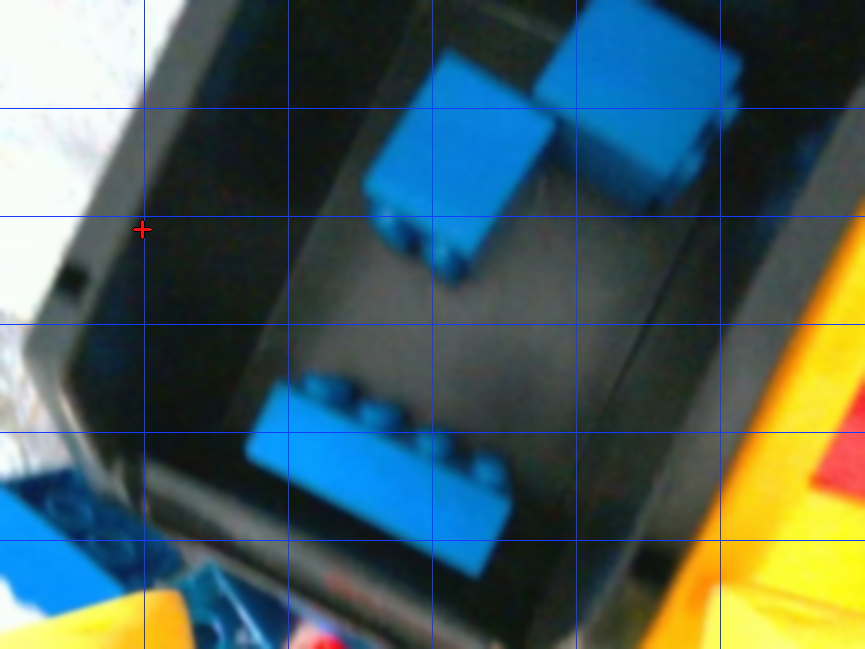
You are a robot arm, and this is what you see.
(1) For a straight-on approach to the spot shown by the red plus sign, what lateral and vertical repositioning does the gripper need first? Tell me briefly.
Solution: The move is 55 mm to the left and 47 mm up.
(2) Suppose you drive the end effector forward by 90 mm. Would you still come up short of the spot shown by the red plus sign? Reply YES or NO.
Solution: NO
